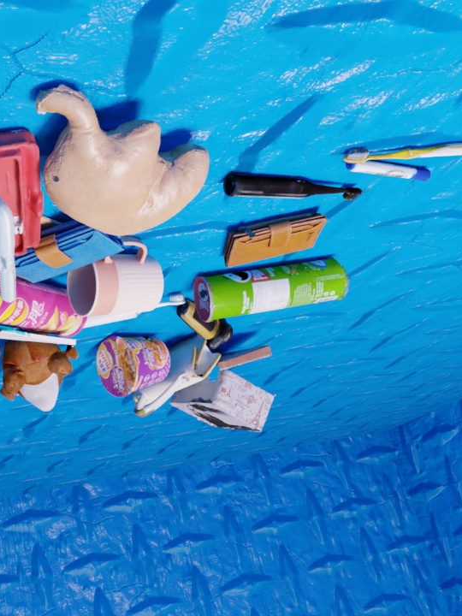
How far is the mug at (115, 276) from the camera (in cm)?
104.3
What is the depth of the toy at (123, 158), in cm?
77.4
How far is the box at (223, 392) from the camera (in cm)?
157.0
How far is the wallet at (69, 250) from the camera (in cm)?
95.5
